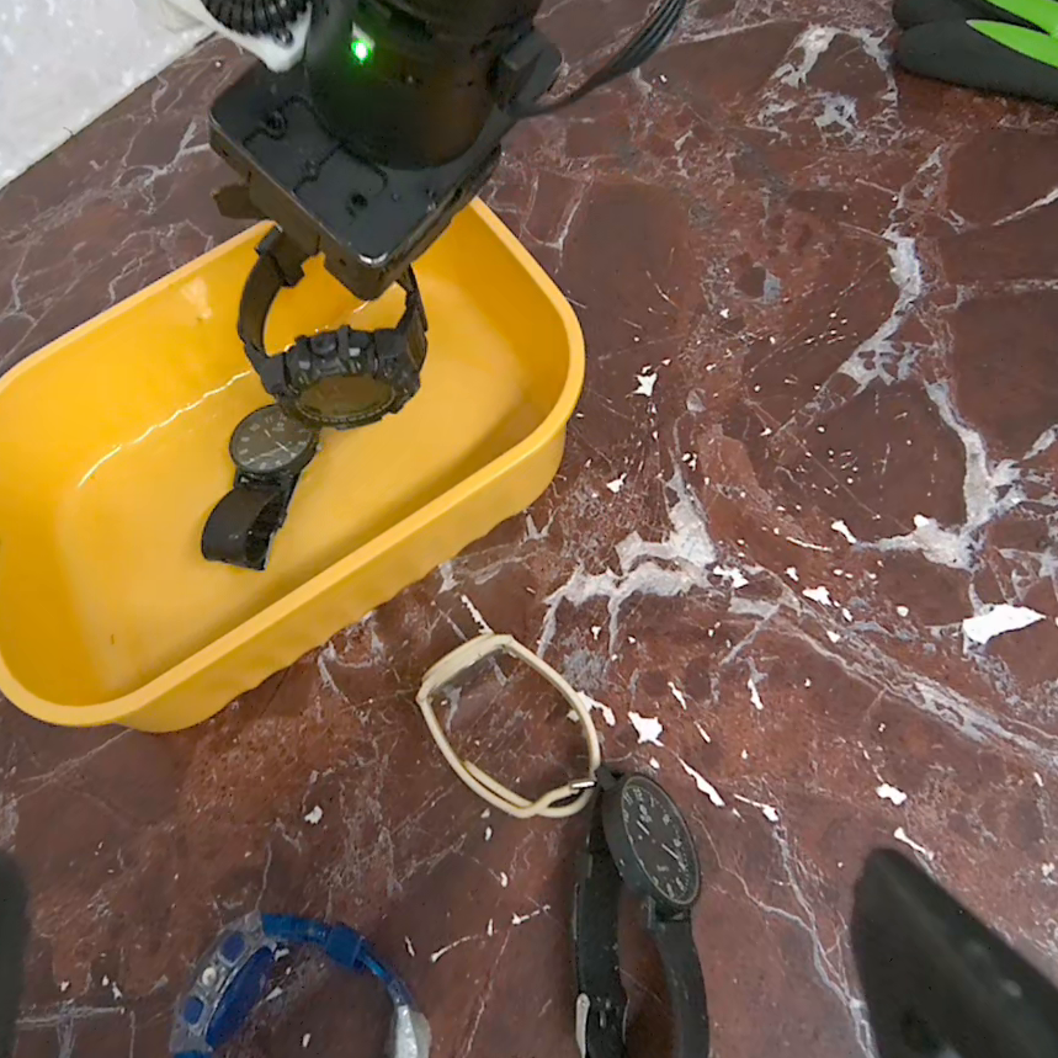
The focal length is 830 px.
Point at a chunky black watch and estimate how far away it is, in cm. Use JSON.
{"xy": [637, 855], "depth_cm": 25.4}
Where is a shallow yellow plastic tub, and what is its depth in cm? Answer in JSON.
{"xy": [136, 634], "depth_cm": 35.5}
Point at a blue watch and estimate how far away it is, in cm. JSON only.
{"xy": [234, 973], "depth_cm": 26.1}
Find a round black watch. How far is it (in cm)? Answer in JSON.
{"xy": [275, 445], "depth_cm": 37.6}
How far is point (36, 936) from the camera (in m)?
0.306
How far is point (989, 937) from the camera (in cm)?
7.8
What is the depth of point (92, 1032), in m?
0.288
